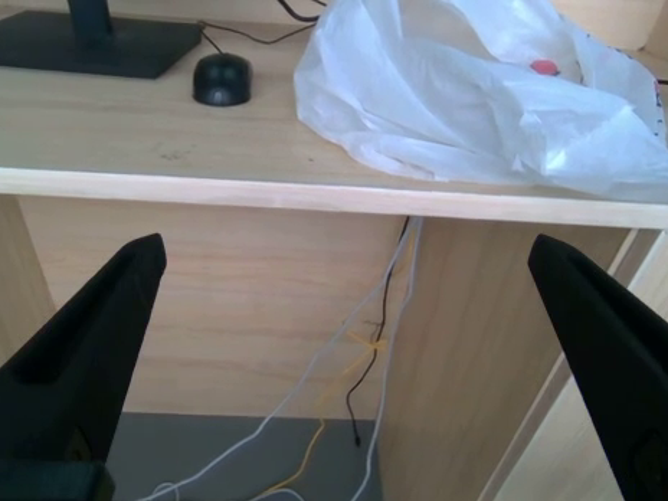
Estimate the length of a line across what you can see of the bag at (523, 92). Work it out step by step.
True span ~ 27.9 cm
Edges: (295, 71), (661, 106)
Span in the image = sqrt((661 - 295)**2 + (106 - 71)**2) = 368 px
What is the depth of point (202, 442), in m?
1.110
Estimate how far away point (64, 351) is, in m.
0.088
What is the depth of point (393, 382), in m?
0.969
